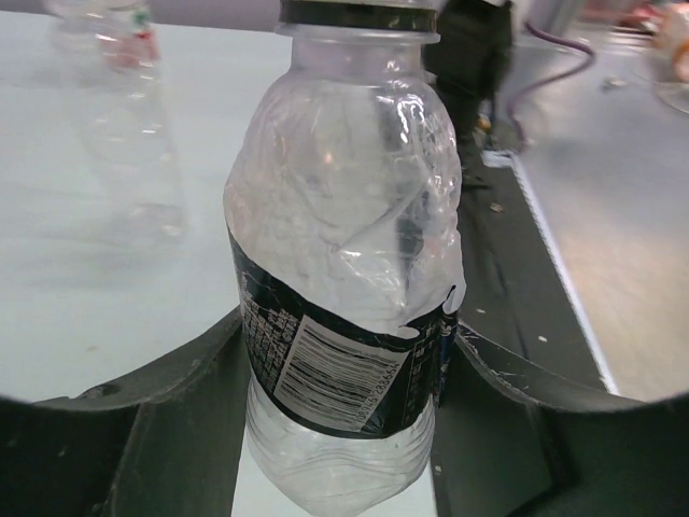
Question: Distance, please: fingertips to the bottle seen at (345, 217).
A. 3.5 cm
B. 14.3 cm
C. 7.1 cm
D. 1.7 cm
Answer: C

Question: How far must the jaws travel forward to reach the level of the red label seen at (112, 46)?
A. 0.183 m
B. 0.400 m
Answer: A

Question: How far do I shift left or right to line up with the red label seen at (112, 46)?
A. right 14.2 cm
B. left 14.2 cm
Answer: B

